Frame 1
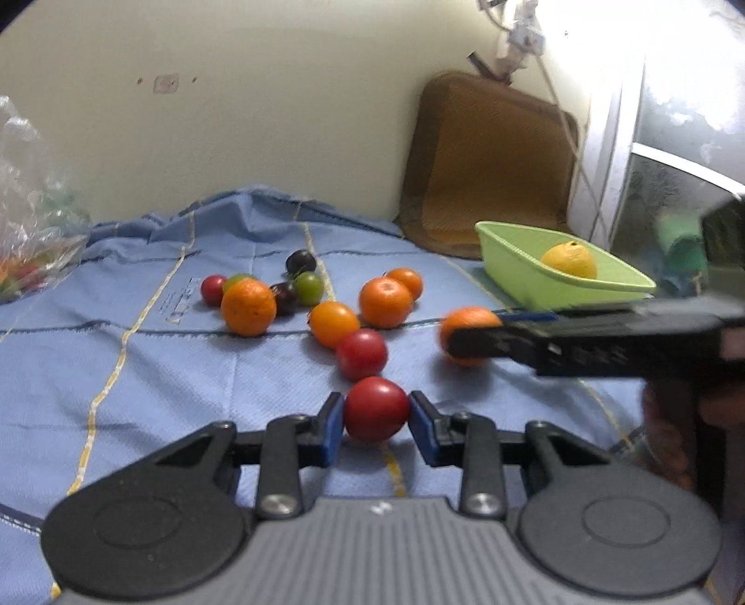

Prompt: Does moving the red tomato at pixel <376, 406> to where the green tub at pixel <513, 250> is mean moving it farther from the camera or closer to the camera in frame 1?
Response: farther

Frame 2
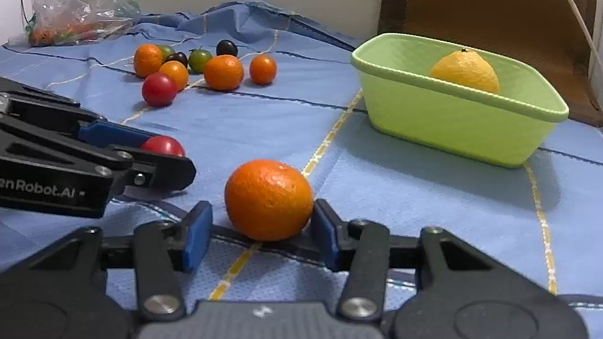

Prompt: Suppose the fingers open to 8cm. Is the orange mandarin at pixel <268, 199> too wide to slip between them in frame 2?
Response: no

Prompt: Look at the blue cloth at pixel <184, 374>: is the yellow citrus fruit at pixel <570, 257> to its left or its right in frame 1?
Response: right

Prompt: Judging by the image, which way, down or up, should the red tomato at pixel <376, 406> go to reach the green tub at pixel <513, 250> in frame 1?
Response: up

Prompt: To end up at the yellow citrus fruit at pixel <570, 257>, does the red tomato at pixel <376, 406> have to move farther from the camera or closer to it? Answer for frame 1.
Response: farther

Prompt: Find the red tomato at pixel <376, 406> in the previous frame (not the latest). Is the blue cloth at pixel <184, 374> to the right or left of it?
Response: left

